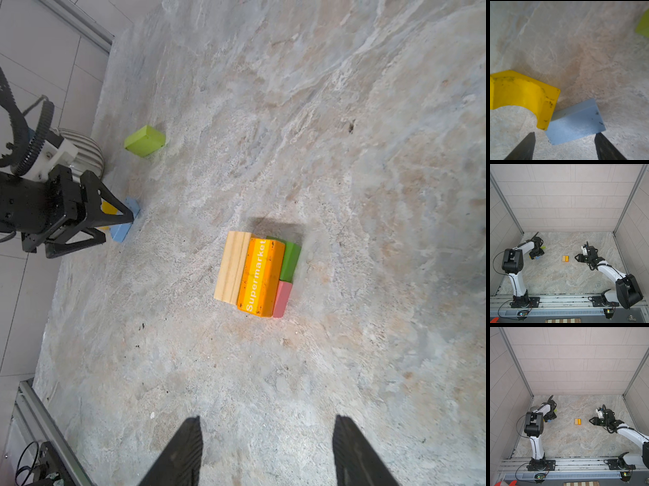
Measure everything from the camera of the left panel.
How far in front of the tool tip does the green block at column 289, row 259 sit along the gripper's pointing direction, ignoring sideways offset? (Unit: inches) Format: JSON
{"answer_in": 6.0}
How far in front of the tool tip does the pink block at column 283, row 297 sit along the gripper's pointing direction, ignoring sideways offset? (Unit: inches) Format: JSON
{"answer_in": 5.6}
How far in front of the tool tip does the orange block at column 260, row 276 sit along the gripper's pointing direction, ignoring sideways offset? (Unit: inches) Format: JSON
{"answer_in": 5.5}
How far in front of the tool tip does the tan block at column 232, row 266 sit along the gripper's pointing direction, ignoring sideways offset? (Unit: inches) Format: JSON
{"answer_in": 6.4}
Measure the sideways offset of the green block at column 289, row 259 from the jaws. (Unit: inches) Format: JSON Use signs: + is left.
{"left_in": -0.9}
